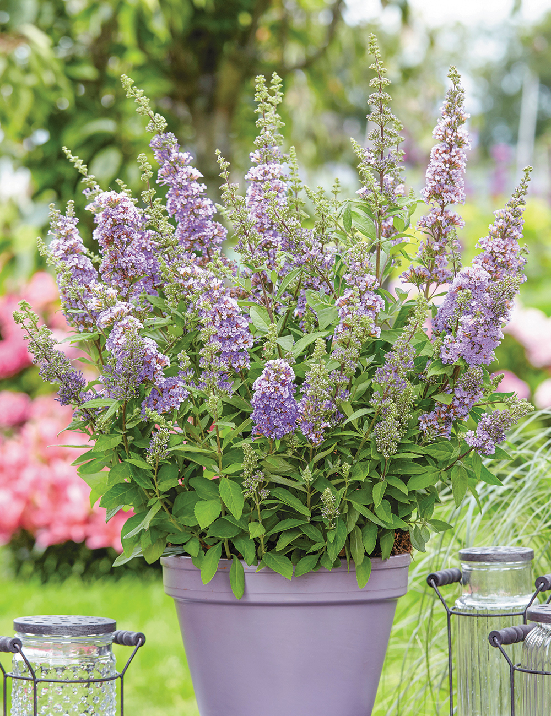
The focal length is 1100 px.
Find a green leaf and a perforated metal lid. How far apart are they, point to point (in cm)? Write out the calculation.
Green leaf: pixel (237, 578), depth ≈ 124.6 cm
Perforated metal lid: pixel (64, 625), depth ≈ 123.5 cm
Gap across the image ≈ 19.9 cm
Depth gap = 124.6 − 123.5 = 1.1 cm
Straight-line distance = √(gap across the image² + depth gap²) = √(19.9² + 1.1²) = 19.9 cm
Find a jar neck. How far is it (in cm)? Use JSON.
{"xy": [64, 640], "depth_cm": 124.4}
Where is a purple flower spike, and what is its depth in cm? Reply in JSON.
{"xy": [274, 401], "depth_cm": 116.7}
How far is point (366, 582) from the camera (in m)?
1.264
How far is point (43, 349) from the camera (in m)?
1.239
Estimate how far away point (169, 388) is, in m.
1.226
